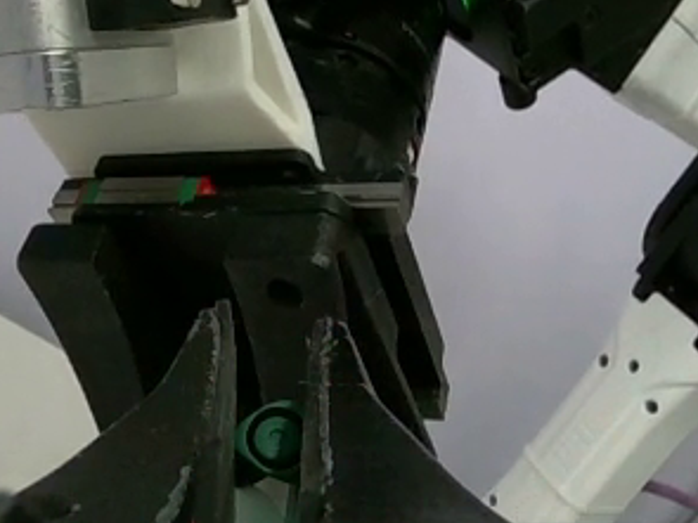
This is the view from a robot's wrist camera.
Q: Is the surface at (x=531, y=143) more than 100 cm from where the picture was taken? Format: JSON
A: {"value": false}
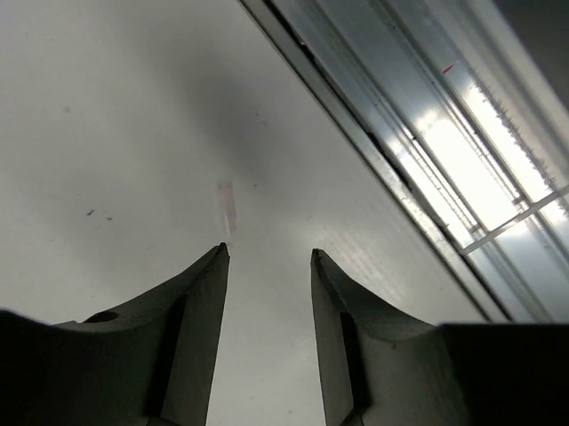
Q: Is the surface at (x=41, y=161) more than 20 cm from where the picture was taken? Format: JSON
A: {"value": true}
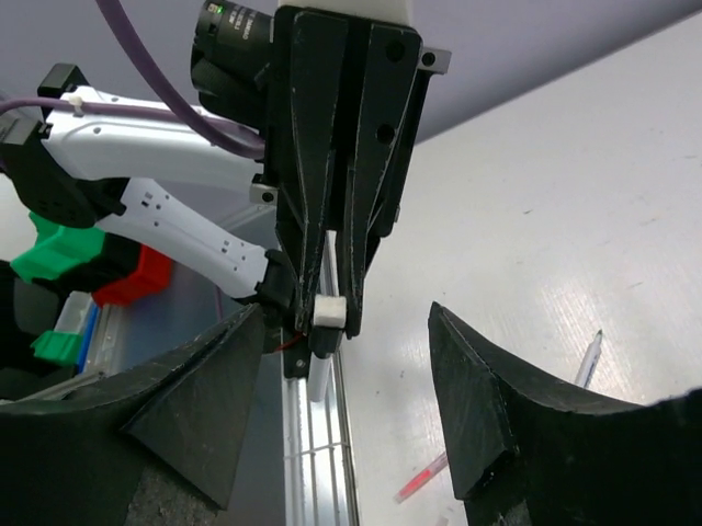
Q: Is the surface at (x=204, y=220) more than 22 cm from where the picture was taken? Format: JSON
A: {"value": true}
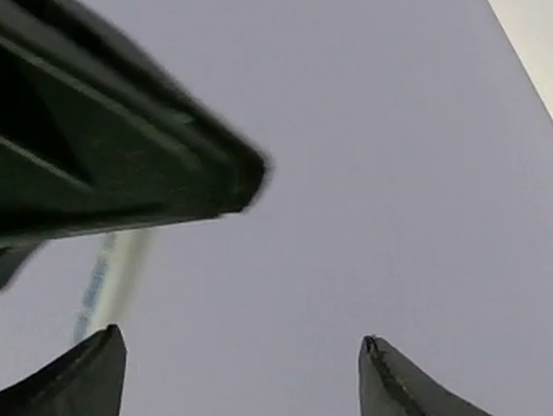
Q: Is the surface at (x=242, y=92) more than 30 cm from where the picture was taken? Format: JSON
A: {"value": true}
